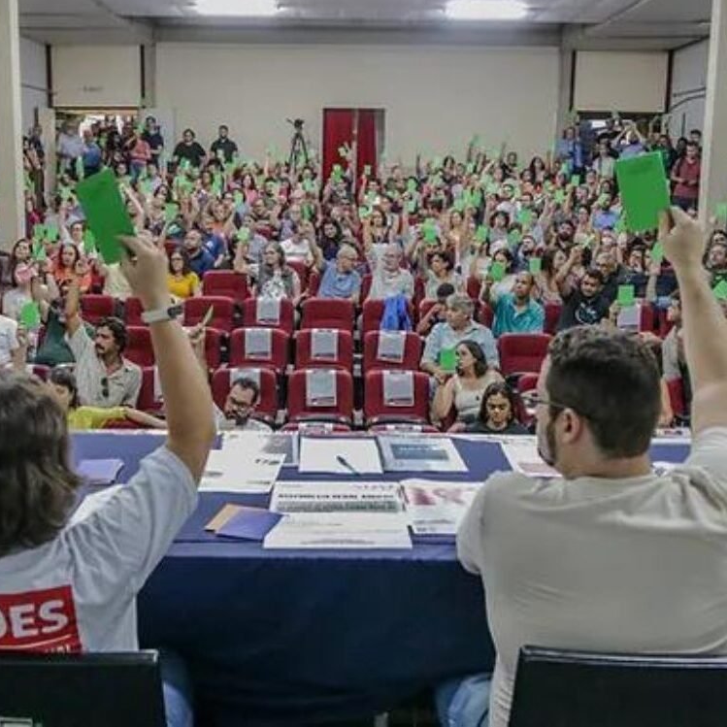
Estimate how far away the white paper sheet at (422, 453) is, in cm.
263.7
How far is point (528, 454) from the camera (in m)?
2.576
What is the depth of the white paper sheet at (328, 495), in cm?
227.3
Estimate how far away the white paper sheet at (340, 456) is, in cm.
262.3
